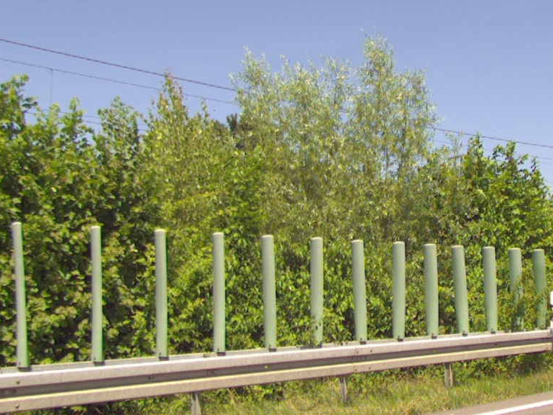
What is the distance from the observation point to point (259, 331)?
10447 millimetres

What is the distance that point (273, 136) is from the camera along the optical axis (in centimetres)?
1345

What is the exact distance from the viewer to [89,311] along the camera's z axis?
28.0 ft

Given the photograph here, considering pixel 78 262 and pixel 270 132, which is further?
pixel 270 132

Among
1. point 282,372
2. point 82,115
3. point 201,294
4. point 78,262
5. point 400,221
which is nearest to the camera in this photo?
point 282,372

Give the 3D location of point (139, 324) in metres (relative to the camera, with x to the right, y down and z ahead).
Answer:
(-1.66, 1.38, 8.71)

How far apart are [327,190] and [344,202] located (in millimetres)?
1323

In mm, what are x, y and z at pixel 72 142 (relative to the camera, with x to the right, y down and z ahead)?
(-2666, -808, 9646)

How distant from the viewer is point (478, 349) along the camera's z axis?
9330 mm

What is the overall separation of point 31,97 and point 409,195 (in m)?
6.77

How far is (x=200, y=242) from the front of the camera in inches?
437

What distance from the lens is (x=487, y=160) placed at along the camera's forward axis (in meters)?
14.6

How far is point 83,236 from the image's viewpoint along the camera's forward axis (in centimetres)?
840

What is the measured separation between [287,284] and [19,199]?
13.2 ft

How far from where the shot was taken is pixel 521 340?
397 inches

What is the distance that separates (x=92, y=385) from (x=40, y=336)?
2047 millimetres

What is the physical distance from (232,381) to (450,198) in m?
7.97

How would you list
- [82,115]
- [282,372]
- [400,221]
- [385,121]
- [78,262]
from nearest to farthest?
1. [282,372]
2. [78,262]
3. [82,115]
4. [400,221]
5. [385,121]

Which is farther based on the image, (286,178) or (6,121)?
(286,178)

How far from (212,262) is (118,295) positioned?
4.04 feet

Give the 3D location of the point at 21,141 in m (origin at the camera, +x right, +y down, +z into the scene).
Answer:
(-2.99, -0.74, 8.64)

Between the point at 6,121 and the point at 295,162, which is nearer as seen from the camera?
the point at 6,121

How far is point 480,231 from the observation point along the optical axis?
13.7 meters
